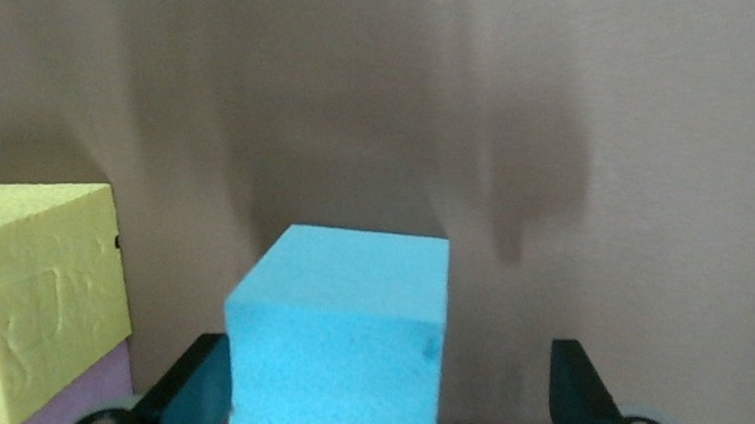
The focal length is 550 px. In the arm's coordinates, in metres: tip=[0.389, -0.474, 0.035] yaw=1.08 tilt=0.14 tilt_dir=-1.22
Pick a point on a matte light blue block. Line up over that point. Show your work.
Matte light blue block: at (340, 368)
Where the gripper would land: (391, 367)
Gap right in the picture ≈ -0.009 m
Gap up in the picture ≈ 0.012 m
Picture right, in the arm's axes = (cos(yaw), sin(yaw)) = (cos(1.08), sin(1.08)) = (0.471, 0.882)
Picture up, in the arm's axes = (-sin(yaw), cos(yaw)) = (-0.882, 0.471)
Move = gap right × picture right + gap up × picture up = -0.009 × (0.471, 0.882) + 0.012 × (-0.882, 0.471) = (-0.015, -0.002) m
Goal = tip + move = (0.389, -0.474) + (-0.015, -0.002) = (0.374, -0.476) m
Length of the move = √((-0.015)² + (-0.002)²) = 0.015 m
Lined up to begin with (within 0.02 m)? 0.015 < 0.02, so yes
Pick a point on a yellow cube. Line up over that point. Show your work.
Yellow cube: at (45, 297)
Where the gripper would land: (391, 367)
Gap right in the picture ≈ -0.112 m
Gap up in the picture ≈ 0.018 m
Picture right, in the arm's axes = (cos(yaw), sin(yaw)) = (cos(1.08), sin(1.08)) = (0.471, 0.882)
Picture up, in the arm's axes = (-sin(yaw), cos(yaw)) = (-0.882, 0.471)
Move = gap right × picture right + gap up × picture up = -0.112 × (0.471, 0.882) + 0.018 × (-0.882, 0.471) = (-0.069, -0.090) m
Goal = tip + move = (0.389, -0.474) + (-0.069, -0.090) = (0.320, -0.564) m
Length of the move = √((-0.069)² + (-0.090)²) = 0.113 m
Lined up to begin with (within 0.02 m)? 0.113 ≥ 0.02, so no
